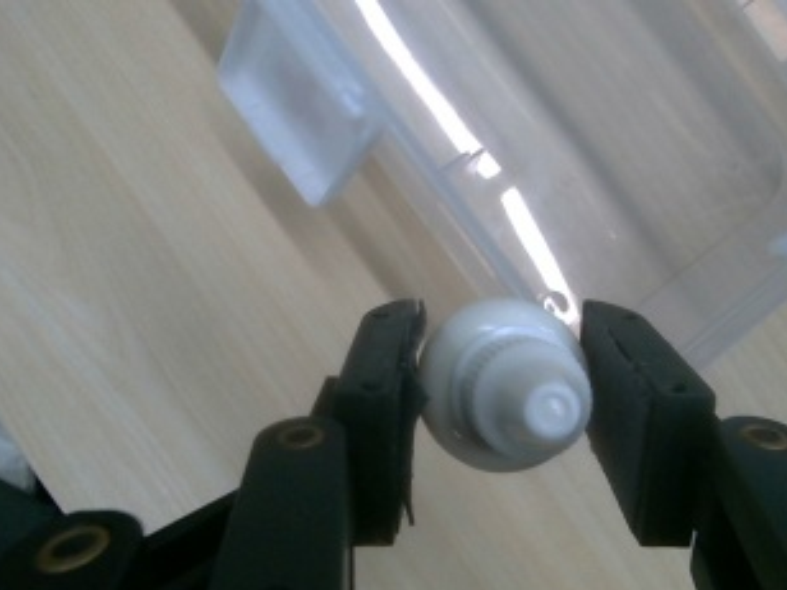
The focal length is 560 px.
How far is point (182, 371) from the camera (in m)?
0.262
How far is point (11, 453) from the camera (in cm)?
33.0
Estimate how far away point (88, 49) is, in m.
0.268
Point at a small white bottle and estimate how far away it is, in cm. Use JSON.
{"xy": [504, 381], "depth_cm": 7.8}
